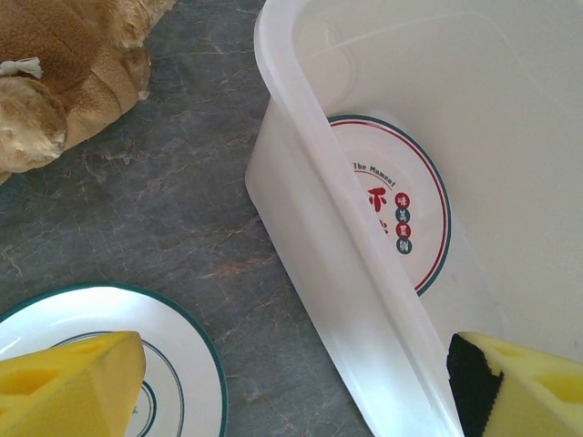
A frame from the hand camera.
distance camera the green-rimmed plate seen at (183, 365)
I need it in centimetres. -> 26.4 centimetres
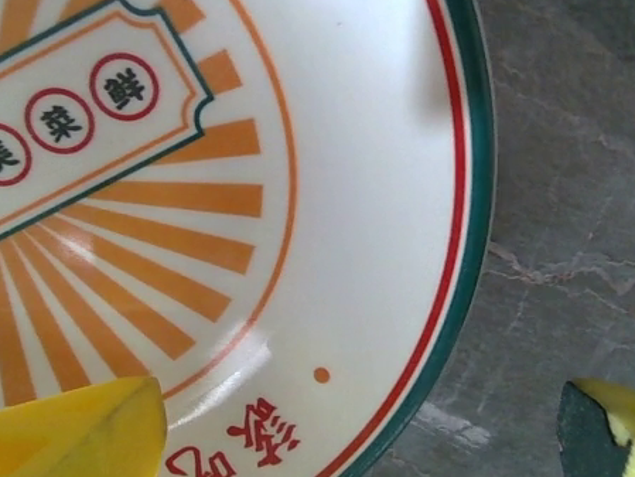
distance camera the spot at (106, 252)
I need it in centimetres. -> 10.7 centimetres
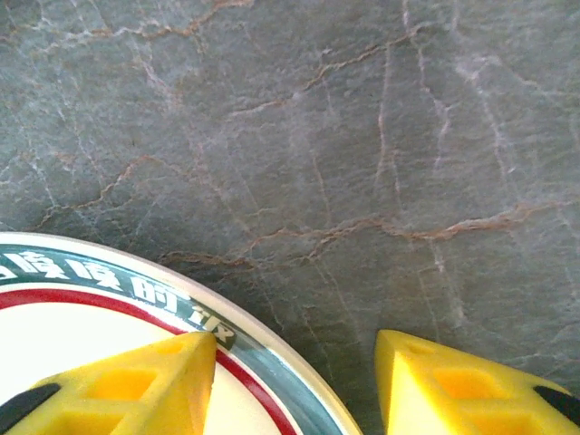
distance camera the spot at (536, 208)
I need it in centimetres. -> 7.2 centimetres
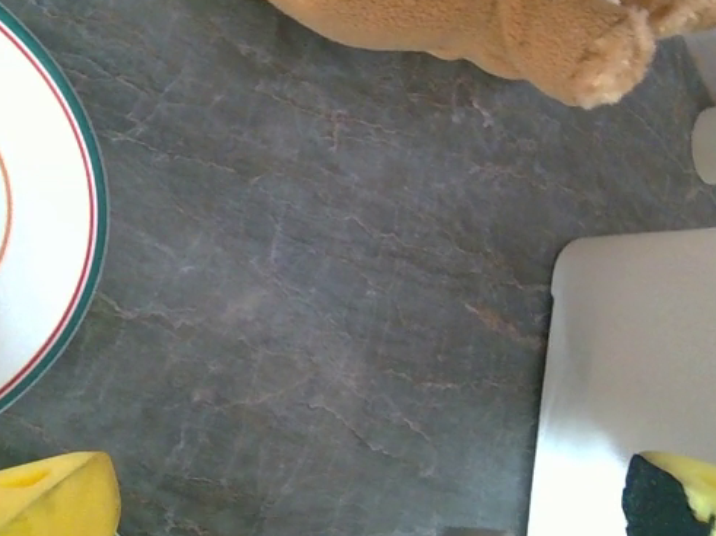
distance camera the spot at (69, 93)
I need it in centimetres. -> 21.1 centimetres
